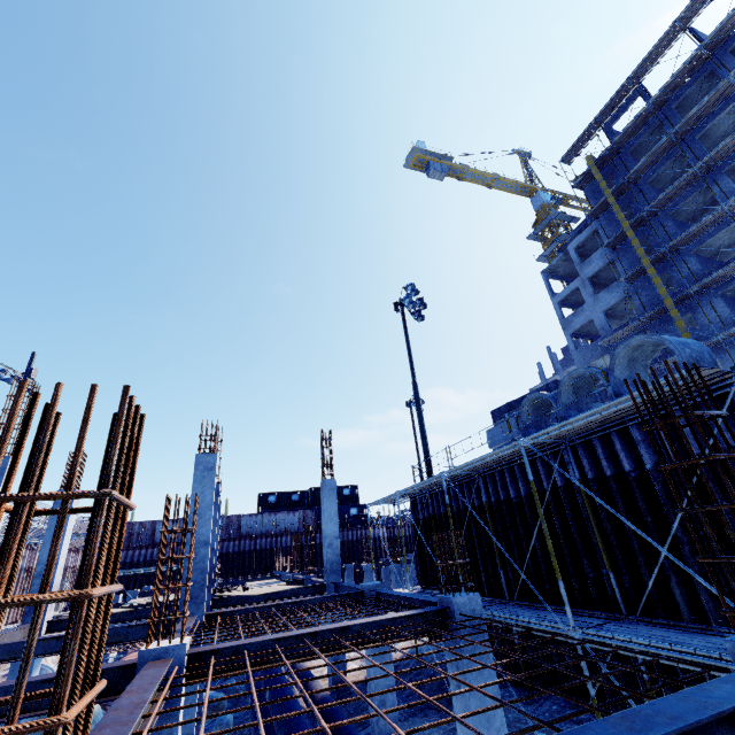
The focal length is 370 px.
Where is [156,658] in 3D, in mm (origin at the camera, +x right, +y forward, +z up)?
(-2932, 5113, -4051)

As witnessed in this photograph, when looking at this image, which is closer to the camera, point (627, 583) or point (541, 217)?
point (627, 583)

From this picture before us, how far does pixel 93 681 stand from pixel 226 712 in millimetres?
2510

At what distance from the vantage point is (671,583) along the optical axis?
288 inches

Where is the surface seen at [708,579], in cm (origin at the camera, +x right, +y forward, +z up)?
(632, 682, -393)

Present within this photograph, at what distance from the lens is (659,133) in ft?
107

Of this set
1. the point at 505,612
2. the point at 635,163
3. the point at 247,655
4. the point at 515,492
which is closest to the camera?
the point at 247,655

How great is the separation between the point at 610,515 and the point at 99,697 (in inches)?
397

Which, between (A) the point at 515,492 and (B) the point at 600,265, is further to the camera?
(B) the point at 600,265

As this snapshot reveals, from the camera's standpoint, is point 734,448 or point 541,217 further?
point 541,217

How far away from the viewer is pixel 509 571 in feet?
37.8

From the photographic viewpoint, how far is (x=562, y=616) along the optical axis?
880 cm

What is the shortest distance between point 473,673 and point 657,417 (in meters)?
5.51

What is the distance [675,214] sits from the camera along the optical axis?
3073 centimetres

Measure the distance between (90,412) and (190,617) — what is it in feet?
32.7

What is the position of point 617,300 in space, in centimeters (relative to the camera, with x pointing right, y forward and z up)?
(2285, 3362, 615)

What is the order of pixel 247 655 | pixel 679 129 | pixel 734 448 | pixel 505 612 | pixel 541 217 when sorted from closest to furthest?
pixel 247 655, pixel 734 448, pixel 505 612, pixel 679 129, pixel 541 217

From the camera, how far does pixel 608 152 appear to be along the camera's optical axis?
3350cm

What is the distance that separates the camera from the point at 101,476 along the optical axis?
2.10m

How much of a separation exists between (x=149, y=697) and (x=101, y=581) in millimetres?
2994

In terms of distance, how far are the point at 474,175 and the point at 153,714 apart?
6511 centimetres

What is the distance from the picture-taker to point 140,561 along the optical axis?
32.9 metres

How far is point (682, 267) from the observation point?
28750 mm
